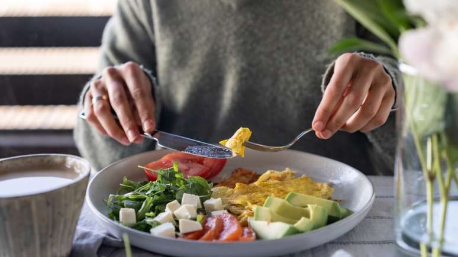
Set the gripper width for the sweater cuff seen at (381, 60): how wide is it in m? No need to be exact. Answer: 0.08
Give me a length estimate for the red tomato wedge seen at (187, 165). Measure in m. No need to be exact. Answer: 0.08
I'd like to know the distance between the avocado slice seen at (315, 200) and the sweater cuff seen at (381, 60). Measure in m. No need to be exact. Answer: 0.31
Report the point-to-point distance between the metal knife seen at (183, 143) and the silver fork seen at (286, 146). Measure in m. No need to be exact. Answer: 0.11
